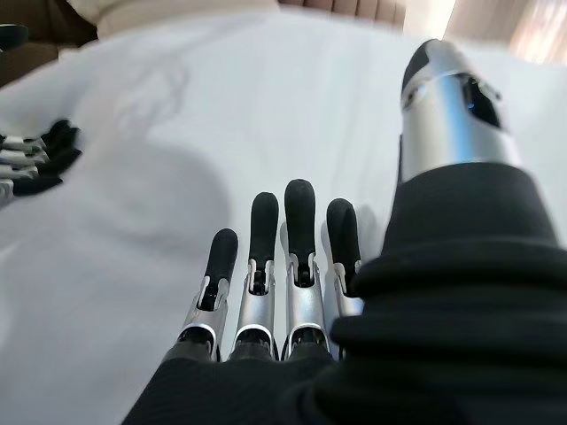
How far off is the spot at [52, 48] from whoever took this picture? 71.5 centimeters
